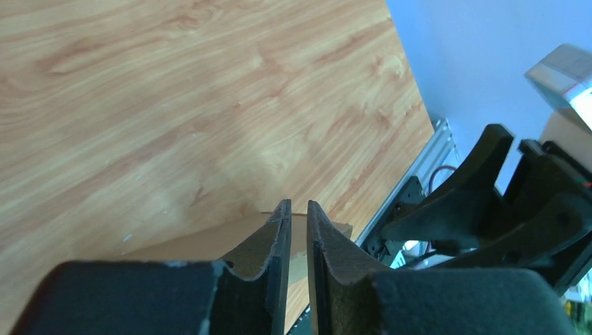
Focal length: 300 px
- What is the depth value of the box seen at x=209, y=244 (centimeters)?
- Around 27.7 centimeters.
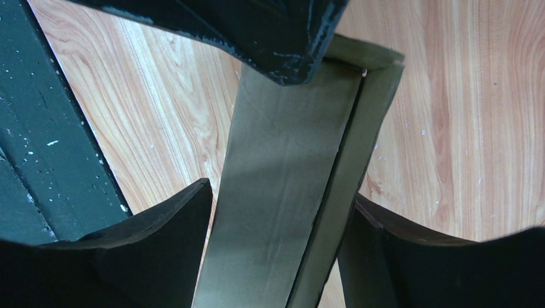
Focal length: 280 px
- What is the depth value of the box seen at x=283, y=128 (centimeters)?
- Around 10.8 centimeters.
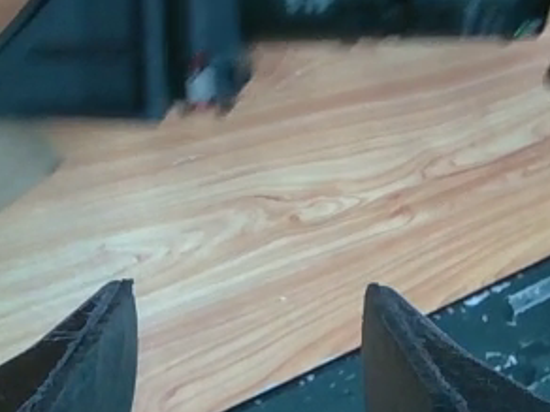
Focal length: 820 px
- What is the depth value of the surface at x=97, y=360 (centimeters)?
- Around 10.6 centimeters.
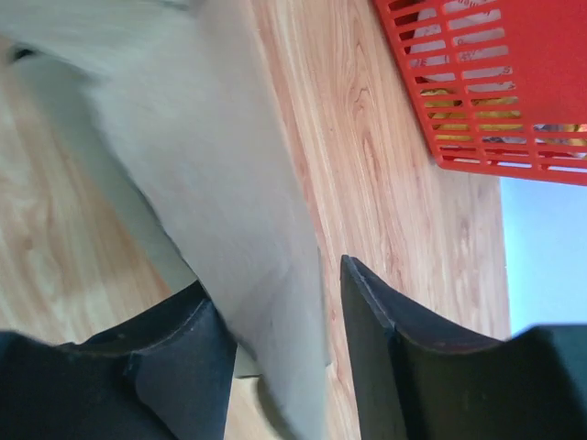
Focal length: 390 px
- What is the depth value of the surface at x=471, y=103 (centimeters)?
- Around 37.5 centimeters.
